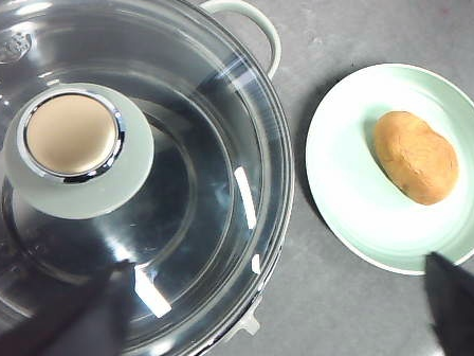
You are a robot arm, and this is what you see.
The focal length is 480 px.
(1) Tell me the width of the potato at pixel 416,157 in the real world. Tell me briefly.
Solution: Edge to edge, the potato at pixel 416,157 spans 59 mm.
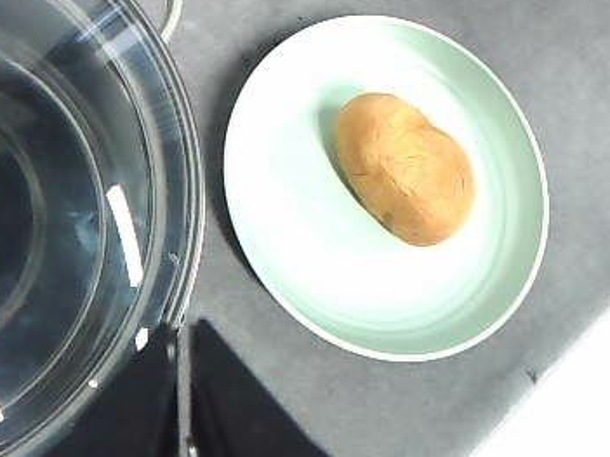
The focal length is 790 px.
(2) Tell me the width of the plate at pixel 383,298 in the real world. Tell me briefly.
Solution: Edge to edge, the plate at pixel 383,298 spans 204 mm.
